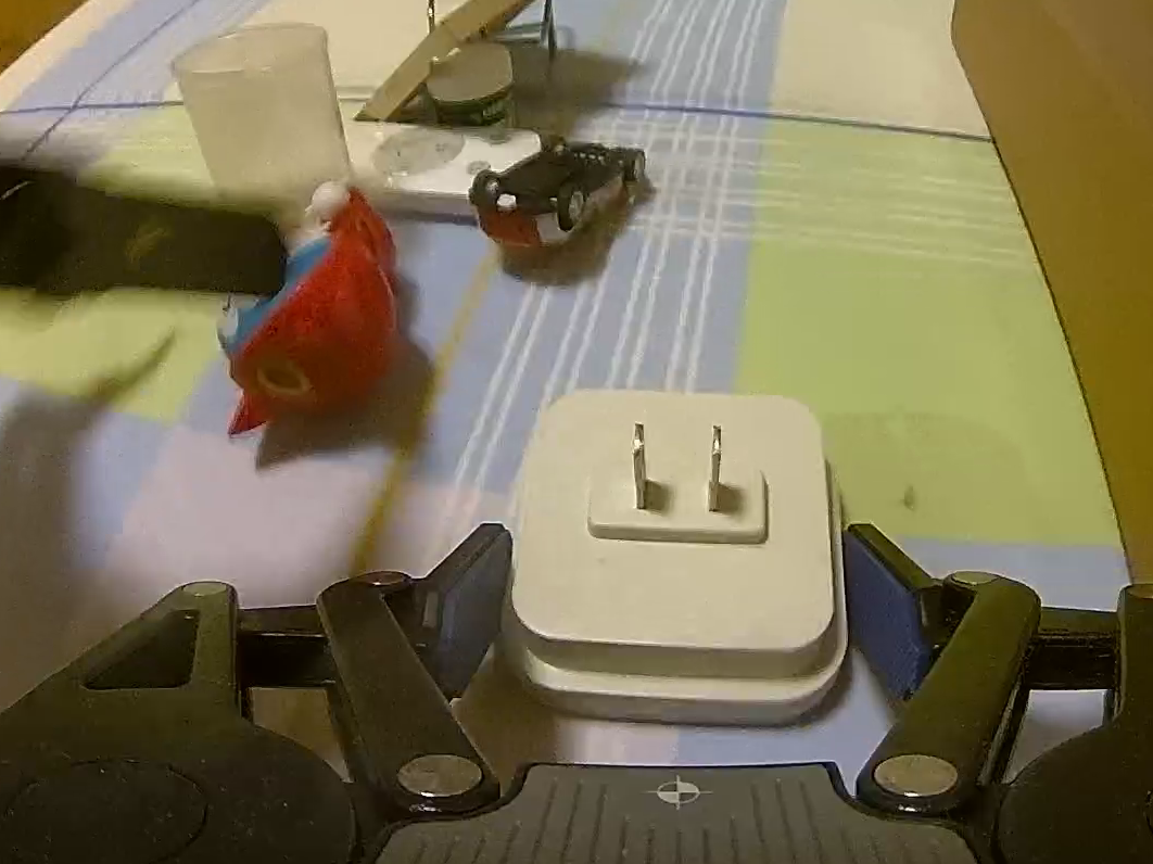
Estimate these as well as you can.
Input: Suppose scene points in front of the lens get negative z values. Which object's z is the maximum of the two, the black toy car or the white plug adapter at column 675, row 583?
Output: The white plug adapter.
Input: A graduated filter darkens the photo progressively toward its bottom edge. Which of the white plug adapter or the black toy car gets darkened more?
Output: The white plug adapter.
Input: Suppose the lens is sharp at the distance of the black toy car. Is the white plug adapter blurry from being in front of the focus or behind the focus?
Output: In front of the focus.
